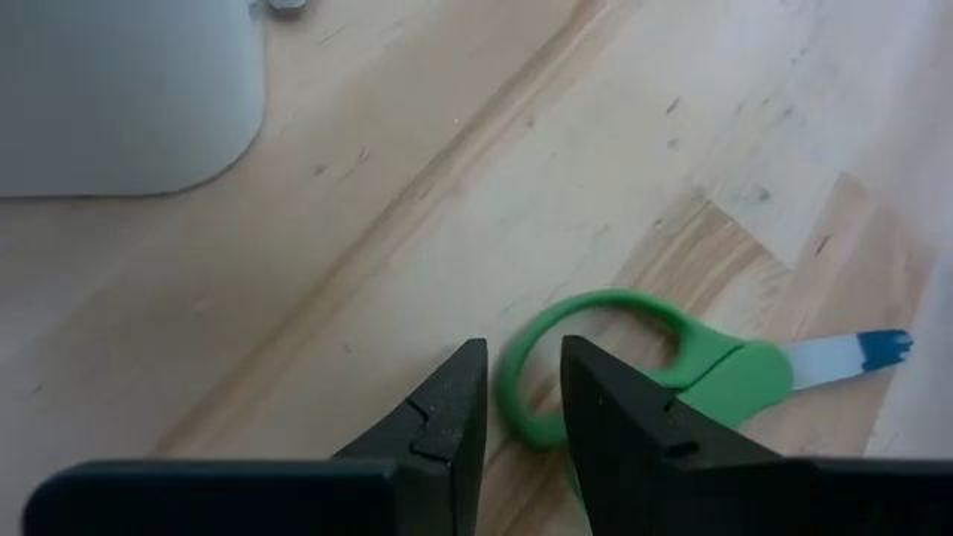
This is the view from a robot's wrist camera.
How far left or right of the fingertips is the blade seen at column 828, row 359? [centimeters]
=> right 8.5 cm
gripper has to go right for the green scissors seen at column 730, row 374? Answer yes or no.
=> yes
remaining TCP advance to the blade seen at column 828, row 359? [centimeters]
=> approximately 1.9 cm
